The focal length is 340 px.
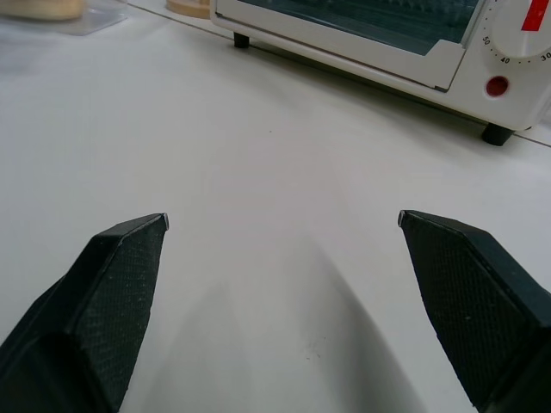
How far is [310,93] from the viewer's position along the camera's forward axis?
314 millimetres

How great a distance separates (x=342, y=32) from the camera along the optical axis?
0.936 ft

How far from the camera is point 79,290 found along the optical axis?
0.202 feet

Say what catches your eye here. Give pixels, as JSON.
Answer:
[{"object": "oven", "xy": [379, 33]}]

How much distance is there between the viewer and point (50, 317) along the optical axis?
0.057 metres

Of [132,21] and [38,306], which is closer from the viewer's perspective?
[38,306]

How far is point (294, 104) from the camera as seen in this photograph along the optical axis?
11.39 inches

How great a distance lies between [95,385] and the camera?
0.061 metres

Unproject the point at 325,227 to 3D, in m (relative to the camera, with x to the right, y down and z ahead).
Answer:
(0.027, 0.011, 0.168)

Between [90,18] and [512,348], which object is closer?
[512,348]

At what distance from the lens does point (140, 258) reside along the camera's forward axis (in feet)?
0.272

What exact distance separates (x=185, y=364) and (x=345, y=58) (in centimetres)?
27.4

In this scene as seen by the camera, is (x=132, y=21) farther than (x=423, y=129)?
Yes

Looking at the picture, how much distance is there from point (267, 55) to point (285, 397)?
14.35 inches

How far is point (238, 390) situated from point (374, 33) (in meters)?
0.279

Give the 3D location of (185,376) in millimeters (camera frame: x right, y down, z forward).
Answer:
(-27, 53, 104)

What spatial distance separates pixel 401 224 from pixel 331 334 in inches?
1.84

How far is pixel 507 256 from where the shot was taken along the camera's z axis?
6.8 centimetres
